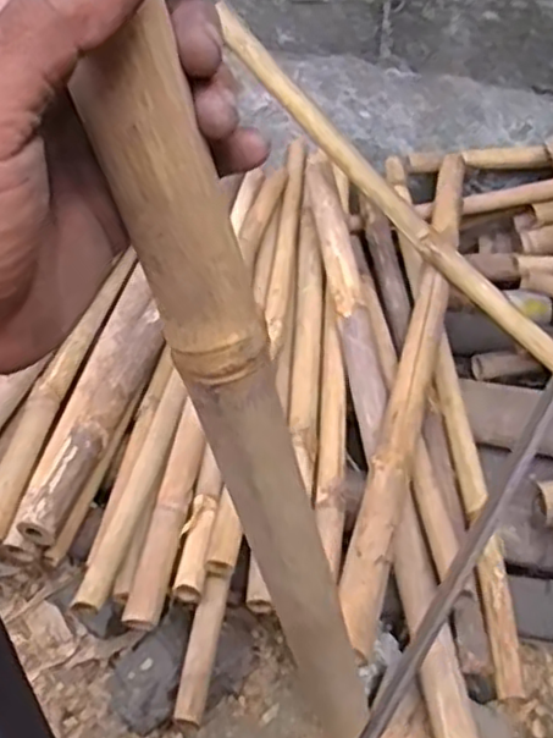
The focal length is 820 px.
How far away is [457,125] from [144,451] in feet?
1.988

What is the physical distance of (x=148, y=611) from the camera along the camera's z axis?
0.670 m

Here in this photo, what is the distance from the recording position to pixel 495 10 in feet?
3.286

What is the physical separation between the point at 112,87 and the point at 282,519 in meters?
0.218

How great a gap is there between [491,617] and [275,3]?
2.531 ft

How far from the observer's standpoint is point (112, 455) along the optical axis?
0.790m

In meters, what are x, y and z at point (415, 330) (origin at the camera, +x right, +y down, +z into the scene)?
(0.136, -0.038, 0.816)

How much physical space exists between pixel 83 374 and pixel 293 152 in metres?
0.451

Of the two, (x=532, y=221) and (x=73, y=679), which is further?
(x=532, y=221)

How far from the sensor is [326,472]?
76.7 cm

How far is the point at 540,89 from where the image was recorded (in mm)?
1061

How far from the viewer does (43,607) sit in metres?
0.786

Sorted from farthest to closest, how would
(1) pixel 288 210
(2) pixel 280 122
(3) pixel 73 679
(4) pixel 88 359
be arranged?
(2) pixel 280 122 → (1) pixel 288 210 → (4) pixel 88 359 → (3) pixel 73 679

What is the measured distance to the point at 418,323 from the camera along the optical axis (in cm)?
82.1

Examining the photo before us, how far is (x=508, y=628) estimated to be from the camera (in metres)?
0.689

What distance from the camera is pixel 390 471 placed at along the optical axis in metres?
0.713

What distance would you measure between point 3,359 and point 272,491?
0.152 m

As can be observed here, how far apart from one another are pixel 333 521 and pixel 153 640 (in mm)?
193

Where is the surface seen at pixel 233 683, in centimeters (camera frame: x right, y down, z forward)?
(-3.8, 27.4, 73.1)

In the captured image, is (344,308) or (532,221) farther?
(532,221)

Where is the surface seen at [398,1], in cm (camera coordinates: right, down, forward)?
(15.1, -45.4, 100.7)

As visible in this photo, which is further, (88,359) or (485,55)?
(485,55)

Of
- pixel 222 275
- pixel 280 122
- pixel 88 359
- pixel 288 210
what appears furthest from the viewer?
pixel 280 122
